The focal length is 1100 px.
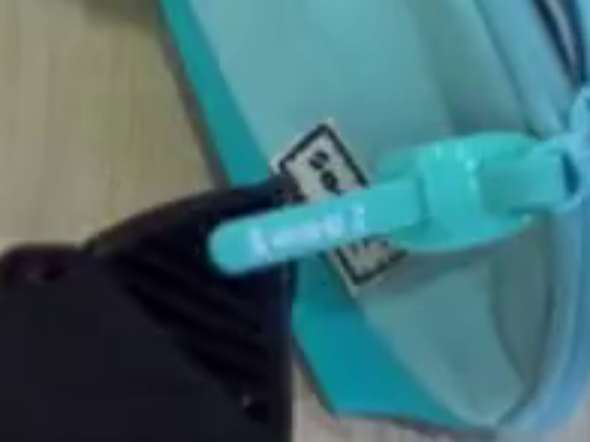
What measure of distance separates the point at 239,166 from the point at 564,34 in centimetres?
9.4

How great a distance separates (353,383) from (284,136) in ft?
0.187

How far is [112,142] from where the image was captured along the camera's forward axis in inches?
10.47

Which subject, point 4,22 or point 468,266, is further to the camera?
point 4,22

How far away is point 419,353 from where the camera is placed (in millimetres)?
228

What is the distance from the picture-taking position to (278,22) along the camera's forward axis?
8.77 inches

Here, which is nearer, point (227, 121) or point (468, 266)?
point (468, 266)

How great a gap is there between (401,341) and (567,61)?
7.2 centimetres

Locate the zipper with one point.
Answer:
[474,187]

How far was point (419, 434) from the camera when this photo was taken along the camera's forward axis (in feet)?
0.840

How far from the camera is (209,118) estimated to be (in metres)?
0.265

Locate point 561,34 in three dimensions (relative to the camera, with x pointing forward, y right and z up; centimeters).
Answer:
(18.2, 4.5, 3.1)

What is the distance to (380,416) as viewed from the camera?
0.251m

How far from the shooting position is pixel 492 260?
21.0 centimetres

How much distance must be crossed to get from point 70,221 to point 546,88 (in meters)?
0.122

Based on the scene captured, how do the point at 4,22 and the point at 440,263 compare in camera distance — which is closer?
the point at 440,263

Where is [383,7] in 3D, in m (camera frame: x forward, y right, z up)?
(0.200, 0.016, 0.040)

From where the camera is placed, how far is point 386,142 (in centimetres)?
20.8
